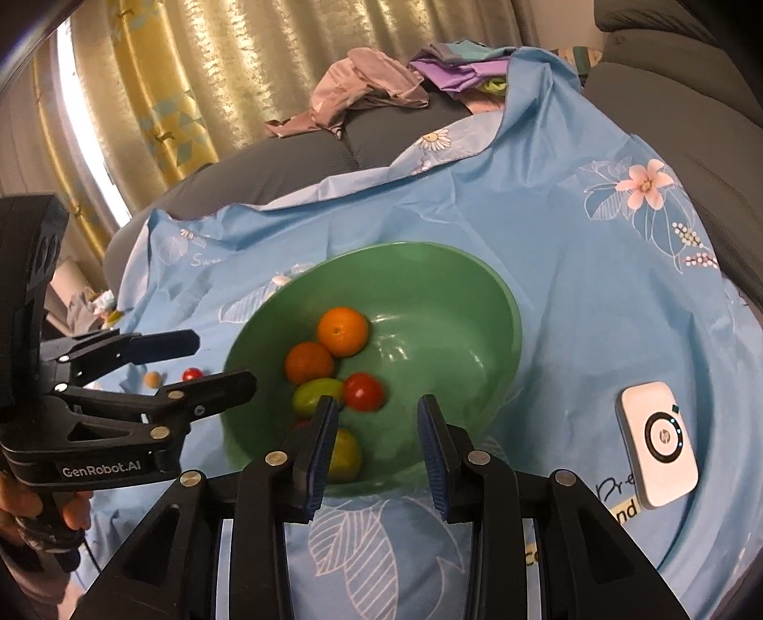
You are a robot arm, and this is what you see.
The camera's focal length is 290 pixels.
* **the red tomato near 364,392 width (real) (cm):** 3.1
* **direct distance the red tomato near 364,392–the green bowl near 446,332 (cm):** 8.7
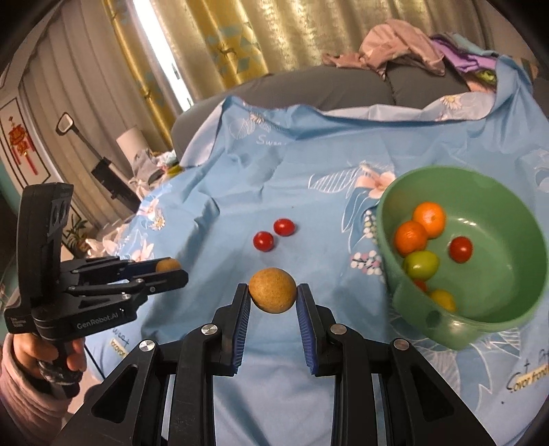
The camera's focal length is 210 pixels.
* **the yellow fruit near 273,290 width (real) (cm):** 2.5
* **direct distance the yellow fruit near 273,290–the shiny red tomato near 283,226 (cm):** 19.2
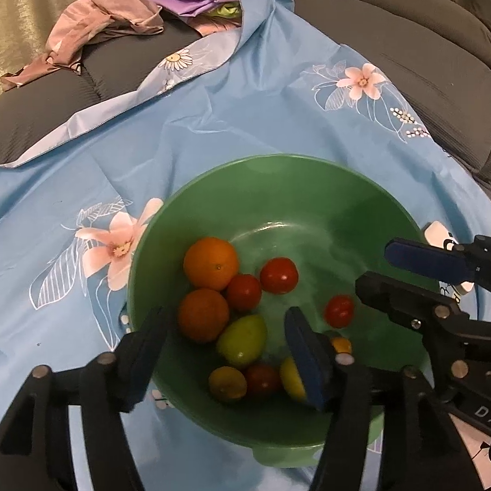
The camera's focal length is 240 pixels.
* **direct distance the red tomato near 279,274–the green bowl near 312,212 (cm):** 7.1
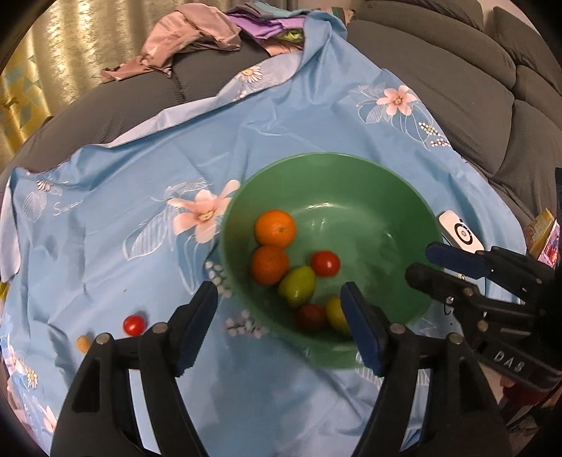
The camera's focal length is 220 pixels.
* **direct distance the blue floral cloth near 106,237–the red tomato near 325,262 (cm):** 31.8
